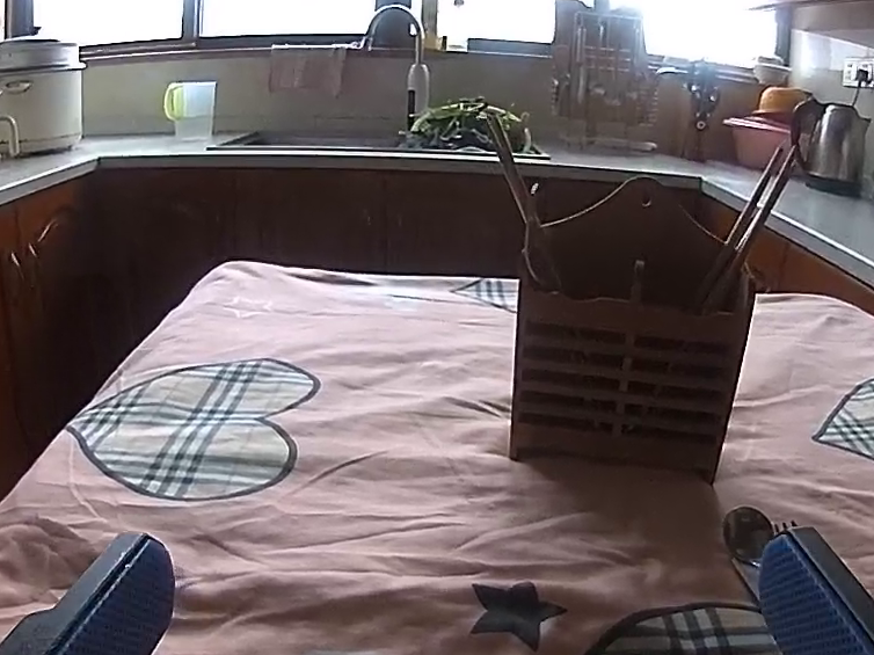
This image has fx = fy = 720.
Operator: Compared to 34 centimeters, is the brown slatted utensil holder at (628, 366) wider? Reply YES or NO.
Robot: NO.
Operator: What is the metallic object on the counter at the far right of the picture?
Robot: It is an electric kettle.
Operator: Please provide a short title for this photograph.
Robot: Kitchen Scene from a Gripper's View
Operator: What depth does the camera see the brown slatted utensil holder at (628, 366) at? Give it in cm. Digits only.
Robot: 43.7
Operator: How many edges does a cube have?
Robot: Twelve edges
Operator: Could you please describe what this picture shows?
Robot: Two blue gripper fingers face a surface covered in pink patterned fabric, on which a brown slatted utensil holder stands, with cutlery nearby and kitchen counters and windows behind.
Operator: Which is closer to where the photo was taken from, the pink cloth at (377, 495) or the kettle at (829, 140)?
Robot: pink cloth
